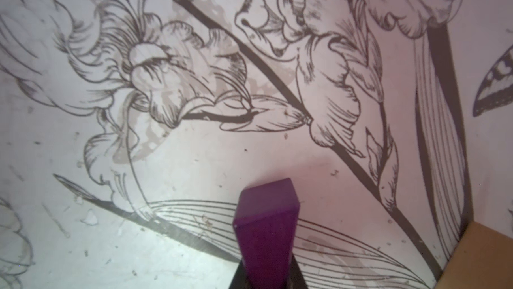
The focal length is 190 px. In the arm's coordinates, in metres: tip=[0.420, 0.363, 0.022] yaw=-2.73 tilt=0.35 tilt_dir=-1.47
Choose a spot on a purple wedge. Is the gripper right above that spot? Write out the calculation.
Purple wedge: pixel (266, 223)
Going straight down, the gripper lands at: (269, 262)
Offset right in the image ≈ -0.004 m
Offset up in the image ≈ 0.030 m
Image right, in the arm's axes = (cos(yaw), sin(yaw)) = (cos(-2.73), sin(-2.73)) = (-0.916, -0.400)
Image up, in the arm's axes = (-sin(yaw), cos(yaw)) = (0.400, -0.916)
Move = offset right × image right + offset up × image up = -0.004 × (-0.916, -0.400) + 0.030 × (0.400, -0.916) = (0.016, -0.026) m
New position = tip + move = (0.420, 0.363) + (0.016, -0.026) = (0.436, 0.337) m
Length of the move = √(0.016² + (-0.026)²) = 0.031 m
Lined up (within 0.02 m)? 0.031 ≥ 0.02, so no
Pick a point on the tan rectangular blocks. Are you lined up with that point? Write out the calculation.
Tan rectangular blocks: pixel (489, 278)
Going straight down, the gripper lands at: (269, 262)
Offset right in the image ≈ 0.114 m
Offset up in the image ≈ -0.011 m
Image right, in the arm's axes = (cos(yaw), sin(yaw)) = (cos(-2.73), sin(-2.73)) = (-0.916, -0.400)
Image up, in the arm's axes = (-sin(yaw), cos(yaw)) = (0.400, -0.916)
Move = offset right × image right + offset up × image up = 0.114 × (-0.916, -0.400) + (-0.011) × (0.400, -0.916) = (-0.109, -0.036) m
New position = tip + move = (0.420, 0.363) + (-0.109, -0.036) = (0.311, 0.327) m
Length of the move = √((-0.109)² + (-0.036)²) = 0.115 m
Lined up (within 0.02 m)? 0.115 ≥ 0.02, so no
